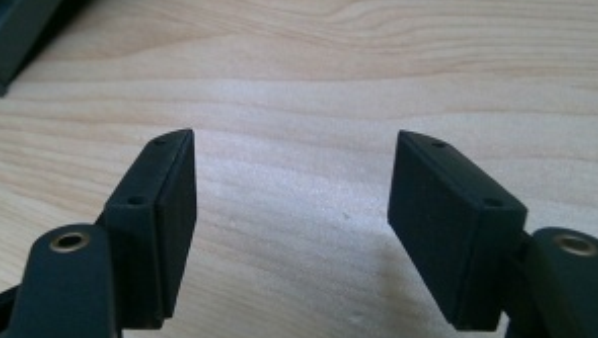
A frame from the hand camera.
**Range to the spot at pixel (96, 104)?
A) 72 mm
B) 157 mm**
B

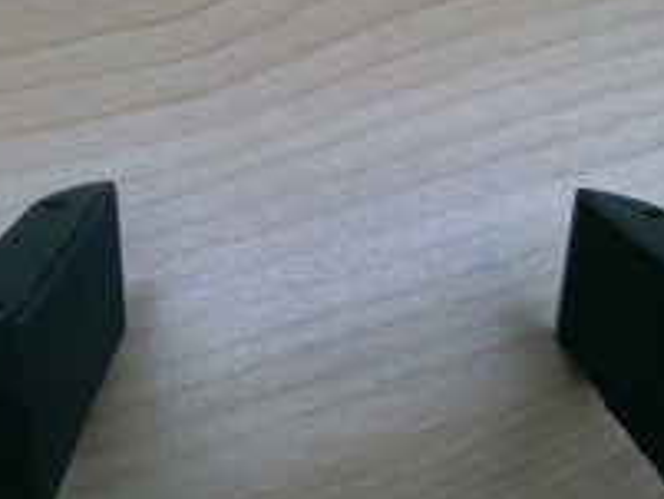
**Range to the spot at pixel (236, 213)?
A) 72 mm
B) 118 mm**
B

